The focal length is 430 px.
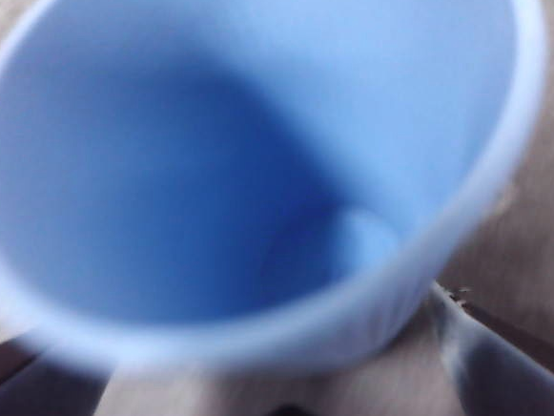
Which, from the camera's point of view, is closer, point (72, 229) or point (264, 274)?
point (72, 229)

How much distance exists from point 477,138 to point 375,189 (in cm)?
7.2

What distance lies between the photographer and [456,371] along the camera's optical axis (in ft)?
0.38

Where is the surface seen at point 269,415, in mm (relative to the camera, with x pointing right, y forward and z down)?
(-2, 139, 68)

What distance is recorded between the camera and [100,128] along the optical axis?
0.09 meters

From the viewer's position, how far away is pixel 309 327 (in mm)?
43

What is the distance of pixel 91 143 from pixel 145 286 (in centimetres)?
3.1

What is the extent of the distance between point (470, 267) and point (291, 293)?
2.42 inches

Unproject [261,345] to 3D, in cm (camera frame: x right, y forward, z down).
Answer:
(-0.2, 4.3, 1.4)

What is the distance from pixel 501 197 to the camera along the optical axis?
152mm

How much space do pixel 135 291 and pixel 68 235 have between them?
0.056ft

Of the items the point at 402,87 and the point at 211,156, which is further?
the point at 211,156

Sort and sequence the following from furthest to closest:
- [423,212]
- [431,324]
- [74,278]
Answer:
[431,324], [423,212], [74,278]

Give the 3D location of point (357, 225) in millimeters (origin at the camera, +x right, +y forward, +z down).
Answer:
(29, 156, 6)

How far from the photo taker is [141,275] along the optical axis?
89 mm

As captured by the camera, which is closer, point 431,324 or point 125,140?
point 125,140

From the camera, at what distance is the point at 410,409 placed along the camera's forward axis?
0.425 feet

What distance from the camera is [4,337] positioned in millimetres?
182

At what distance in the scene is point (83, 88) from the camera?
0.09 metres

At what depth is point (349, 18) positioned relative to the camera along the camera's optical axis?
0.09 m

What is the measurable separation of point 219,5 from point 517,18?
2.48 inches

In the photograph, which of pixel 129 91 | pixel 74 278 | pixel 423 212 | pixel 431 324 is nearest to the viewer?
pixel 74 278
